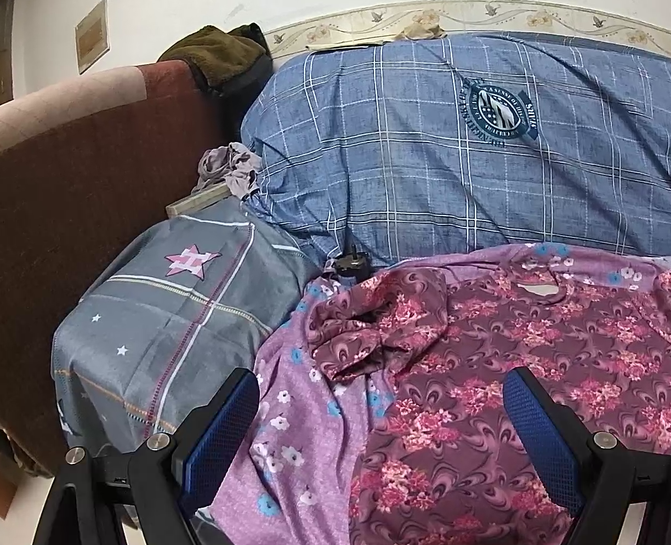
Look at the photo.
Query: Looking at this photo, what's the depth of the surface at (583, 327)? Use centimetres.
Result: 37.9 centimetres
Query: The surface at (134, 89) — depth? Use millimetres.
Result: 575 millimetres
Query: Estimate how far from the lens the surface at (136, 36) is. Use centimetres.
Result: 100.9 centimetres
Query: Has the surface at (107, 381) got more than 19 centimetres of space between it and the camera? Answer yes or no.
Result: Yes
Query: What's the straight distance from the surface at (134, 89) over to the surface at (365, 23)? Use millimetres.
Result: 591 millimetres
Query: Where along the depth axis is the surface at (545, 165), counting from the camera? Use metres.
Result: 0.512 metres
